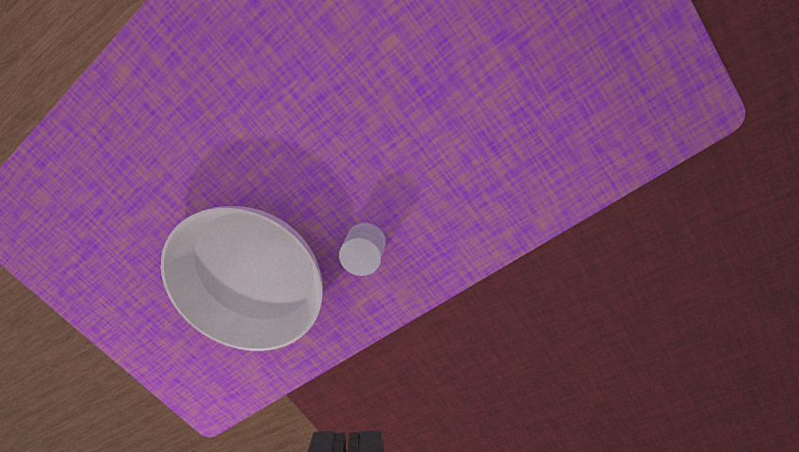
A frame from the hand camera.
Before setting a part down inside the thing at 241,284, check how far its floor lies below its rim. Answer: 2.8 cm.
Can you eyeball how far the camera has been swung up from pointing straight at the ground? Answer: 25 degrees.
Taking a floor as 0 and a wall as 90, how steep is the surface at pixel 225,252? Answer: 0 degrees.
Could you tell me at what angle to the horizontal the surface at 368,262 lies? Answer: 0 degrees.
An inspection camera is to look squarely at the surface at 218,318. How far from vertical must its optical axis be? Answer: 62 degrees.
